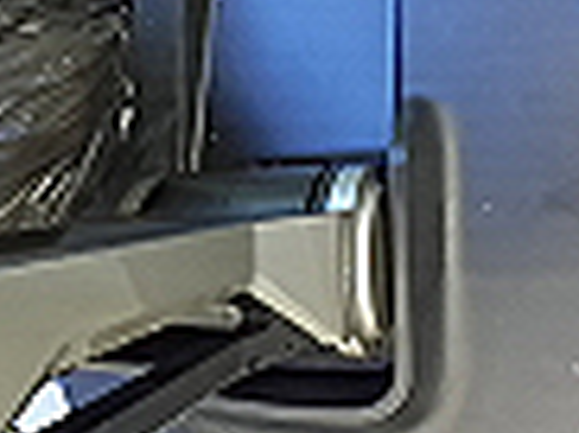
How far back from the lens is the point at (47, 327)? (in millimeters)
172
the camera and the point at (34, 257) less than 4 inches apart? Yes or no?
No
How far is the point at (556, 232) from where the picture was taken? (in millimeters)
349
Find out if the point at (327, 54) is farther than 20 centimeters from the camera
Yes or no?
Yes
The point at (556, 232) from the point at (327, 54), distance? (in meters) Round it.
0.22
